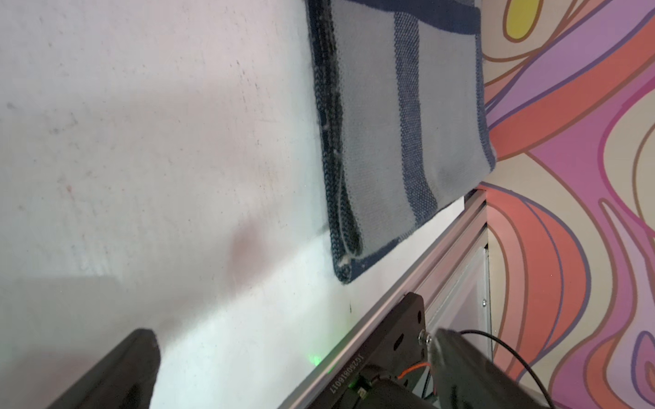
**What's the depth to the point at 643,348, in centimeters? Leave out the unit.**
38.3

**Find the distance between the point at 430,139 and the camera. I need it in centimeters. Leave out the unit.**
22.6

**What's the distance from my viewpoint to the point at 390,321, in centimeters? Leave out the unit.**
23.9

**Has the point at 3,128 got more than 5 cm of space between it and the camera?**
yes

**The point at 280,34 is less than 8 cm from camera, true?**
no

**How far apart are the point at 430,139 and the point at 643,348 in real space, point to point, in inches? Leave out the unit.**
13.9

